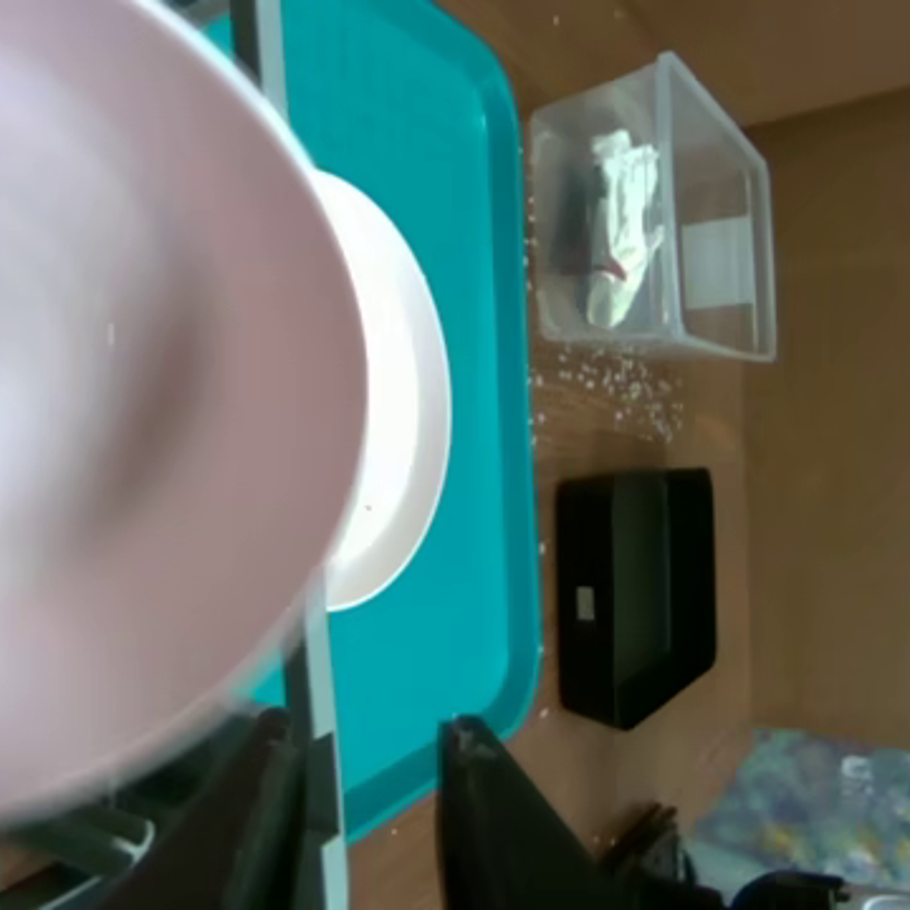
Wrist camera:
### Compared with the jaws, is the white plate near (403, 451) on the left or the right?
right

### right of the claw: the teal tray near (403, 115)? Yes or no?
yes

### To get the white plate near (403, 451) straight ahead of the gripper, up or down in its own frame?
down

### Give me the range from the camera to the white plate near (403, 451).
415 millimetres

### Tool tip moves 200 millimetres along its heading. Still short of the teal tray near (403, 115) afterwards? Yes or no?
yes

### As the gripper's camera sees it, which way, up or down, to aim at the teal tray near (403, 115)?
up

